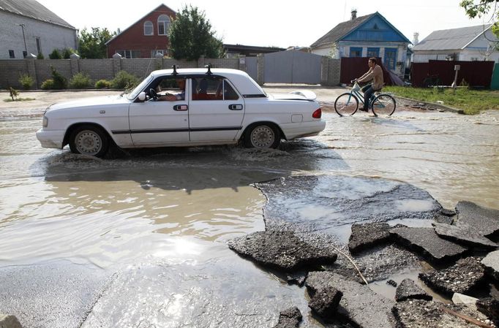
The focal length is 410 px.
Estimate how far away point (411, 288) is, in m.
3.211
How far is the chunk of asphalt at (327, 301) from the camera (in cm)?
305.3
